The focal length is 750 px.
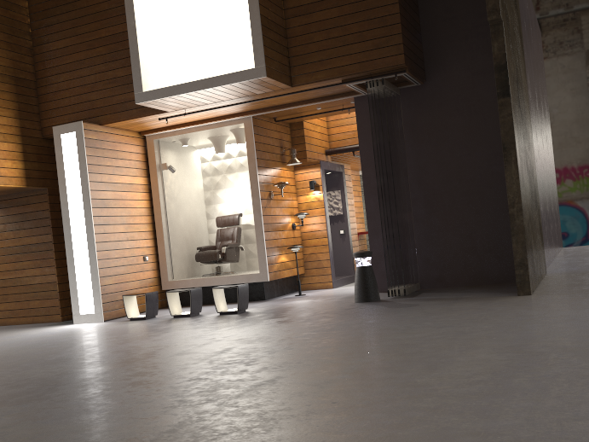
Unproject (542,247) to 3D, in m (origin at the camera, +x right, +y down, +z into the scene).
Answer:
(3.75, 0.42, 11.76)

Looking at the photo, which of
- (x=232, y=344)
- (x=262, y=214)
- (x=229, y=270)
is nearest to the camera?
(x=232, y=344)

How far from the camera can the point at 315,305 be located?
1046cm

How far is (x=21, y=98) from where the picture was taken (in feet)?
39.0

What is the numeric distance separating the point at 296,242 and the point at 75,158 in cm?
423

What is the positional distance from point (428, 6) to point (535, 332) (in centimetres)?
668

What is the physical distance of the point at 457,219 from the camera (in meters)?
11.3

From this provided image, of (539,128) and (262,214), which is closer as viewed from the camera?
(262,214)

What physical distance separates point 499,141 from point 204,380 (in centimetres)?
714

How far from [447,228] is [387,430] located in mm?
8111

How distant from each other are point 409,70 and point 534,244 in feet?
9.40

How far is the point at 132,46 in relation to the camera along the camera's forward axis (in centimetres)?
1052

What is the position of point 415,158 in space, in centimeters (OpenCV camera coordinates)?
(180, -93, 1149)

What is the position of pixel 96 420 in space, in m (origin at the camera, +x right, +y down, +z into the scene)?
(-1.15, 1.15, 4.27)

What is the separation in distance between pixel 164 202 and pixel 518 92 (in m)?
6.04

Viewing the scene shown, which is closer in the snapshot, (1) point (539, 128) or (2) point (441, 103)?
(2) point (441, 103)

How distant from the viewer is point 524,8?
14617 millimetres

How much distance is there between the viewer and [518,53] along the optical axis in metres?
11.1

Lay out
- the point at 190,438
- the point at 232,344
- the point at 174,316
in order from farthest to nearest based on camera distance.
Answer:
the point at 174,316 > the point at 232,344 > the point at 190,438

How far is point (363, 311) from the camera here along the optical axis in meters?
9.00

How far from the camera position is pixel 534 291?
9450 millimetres

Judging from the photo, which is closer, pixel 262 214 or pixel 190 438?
pixel 190 438

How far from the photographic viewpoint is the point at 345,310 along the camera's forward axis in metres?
9.42
